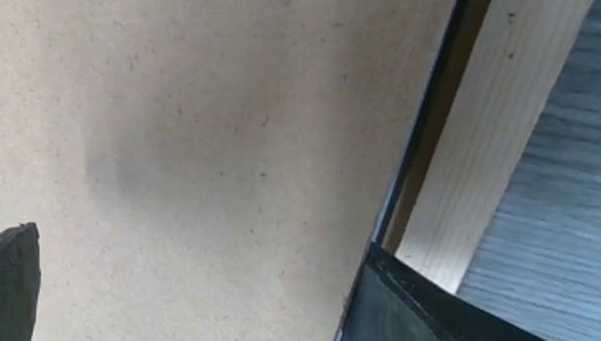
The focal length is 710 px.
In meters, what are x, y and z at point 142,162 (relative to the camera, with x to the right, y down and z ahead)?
(-0.043, -0.002, 0.190)

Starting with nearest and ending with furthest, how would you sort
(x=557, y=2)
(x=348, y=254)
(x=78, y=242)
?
1. (x=557, y=2)
2. (x=348, y=254)
3. (x=78, y=242)

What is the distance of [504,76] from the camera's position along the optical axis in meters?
0.134

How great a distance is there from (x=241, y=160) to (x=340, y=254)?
1.32 inches

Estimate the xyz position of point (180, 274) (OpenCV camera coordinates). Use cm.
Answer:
(-3.6, 3.1, 20.7)

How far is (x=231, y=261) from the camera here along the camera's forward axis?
19.5cm

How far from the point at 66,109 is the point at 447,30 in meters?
0.106

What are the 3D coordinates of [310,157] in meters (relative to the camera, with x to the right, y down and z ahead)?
(0.002, -0.003, 0.167)

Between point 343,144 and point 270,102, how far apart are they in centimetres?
1.9

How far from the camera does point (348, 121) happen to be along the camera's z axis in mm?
159

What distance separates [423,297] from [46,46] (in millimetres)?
125

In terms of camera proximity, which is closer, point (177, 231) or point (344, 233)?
point (344, 233)

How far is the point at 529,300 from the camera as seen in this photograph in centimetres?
18.2

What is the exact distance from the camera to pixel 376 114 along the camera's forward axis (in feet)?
0.510

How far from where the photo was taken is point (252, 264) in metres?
0.192

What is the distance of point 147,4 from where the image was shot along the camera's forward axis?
0.163 m

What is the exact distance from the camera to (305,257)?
18.4 centimetres

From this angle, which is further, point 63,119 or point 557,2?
point 63,119

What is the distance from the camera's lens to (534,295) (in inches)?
7.10

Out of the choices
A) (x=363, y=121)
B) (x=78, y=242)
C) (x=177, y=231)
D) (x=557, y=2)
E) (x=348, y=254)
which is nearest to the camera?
(x=557, y=2)

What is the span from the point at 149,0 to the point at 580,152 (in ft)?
0.326

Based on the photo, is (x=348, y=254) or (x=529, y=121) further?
(x=348, y=254)
